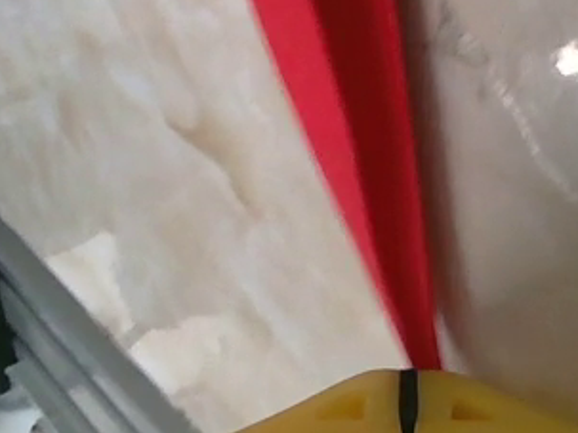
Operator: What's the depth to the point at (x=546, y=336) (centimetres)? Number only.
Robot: 8.4
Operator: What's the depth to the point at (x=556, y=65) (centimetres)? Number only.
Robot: 6.8
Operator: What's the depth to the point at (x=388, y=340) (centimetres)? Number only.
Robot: 11.1
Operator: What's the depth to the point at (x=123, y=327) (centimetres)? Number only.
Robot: 20.6
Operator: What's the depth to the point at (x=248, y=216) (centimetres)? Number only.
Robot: 12.9
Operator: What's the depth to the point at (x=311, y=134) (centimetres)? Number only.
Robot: 9.8
